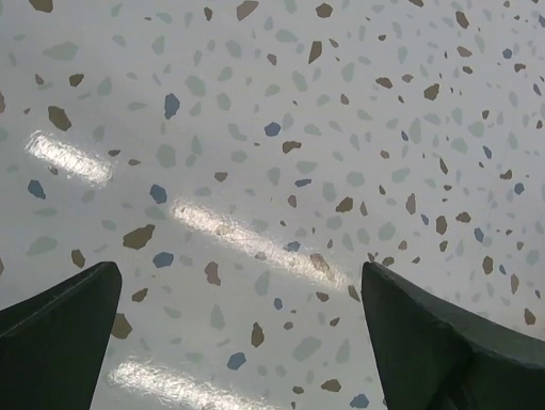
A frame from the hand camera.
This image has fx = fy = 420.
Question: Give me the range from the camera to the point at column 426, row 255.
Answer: Roughly 40.9 centimetres

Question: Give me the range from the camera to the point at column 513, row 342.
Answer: Roughly 8.1 centimetres

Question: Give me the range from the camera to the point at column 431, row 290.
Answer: Roughly 40.7 centimetres

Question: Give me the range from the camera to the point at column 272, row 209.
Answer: Roughly 35.7 centimetres

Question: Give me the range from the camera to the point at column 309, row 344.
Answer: Roughly 35.5 centimetres

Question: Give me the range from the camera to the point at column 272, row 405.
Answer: Roughly 33.8 centimetres

